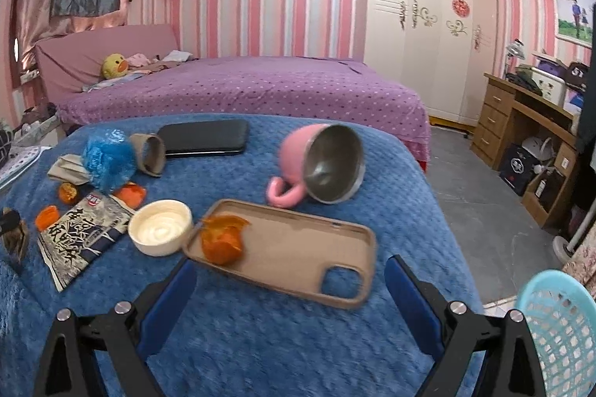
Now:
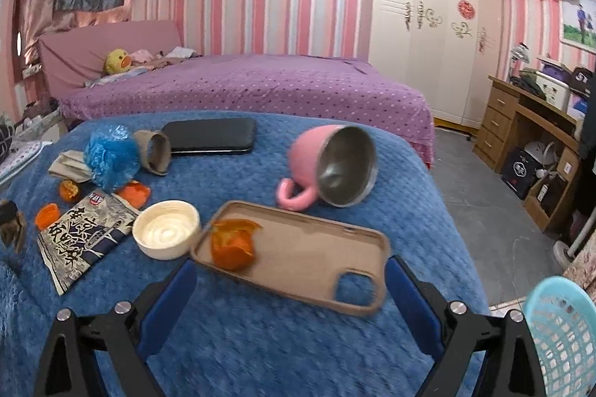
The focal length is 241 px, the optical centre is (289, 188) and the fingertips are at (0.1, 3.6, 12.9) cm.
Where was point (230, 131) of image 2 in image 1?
[223, 132]
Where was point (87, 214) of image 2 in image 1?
[85, 215]
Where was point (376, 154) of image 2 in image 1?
[364, 152]
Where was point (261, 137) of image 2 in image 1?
[253, 138]
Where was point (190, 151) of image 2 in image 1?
[184, 153]
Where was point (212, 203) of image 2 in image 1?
[205, 202]
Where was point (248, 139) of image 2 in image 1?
[241, 140]
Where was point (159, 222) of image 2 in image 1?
[153, 221]
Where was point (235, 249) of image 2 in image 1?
[224, 244]
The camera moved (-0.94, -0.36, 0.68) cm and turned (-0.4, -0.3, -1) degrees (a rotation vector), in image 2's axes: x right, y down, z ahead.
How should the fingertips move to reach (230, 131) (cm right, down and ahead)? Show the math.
In image 1: (223, 132)
Lens distortion: small
Without the rotation = (223, 132) rotated by (0.4, 0.3, 1) degrees = (225, 129)
Shift in x = 225 - 230 = -5 px, too small to triangulate
Estimated depth ≈ 32.9 cm
Right of the camera ≈ -8.4 cm
Down from the camera ≈ -8.1 cm
Offset = (right, down, depth) - fingertips = (-8.4, -8.1, 32.9) - (0.1, 3.6, 12.9) = (-8.5, -11.7, 20.0) cm
Between the fingers? no
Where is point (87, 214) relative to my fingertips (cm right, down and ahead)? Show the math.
In image 1: (85, 215)
Lens distortion: too large to triangulate
Estimated depth ≈ 18.9 cm
Right of the camera ≈ -21.6 cm
Down from the camera ≈ 2.8 cm
Offset = (right, down, depth) - fingertips = (-21.6, 2.8, 18.9) - (0.1, 3.6, 12.9) = (-21.7, -0.8, 6.0) cm
Between the fingers? no
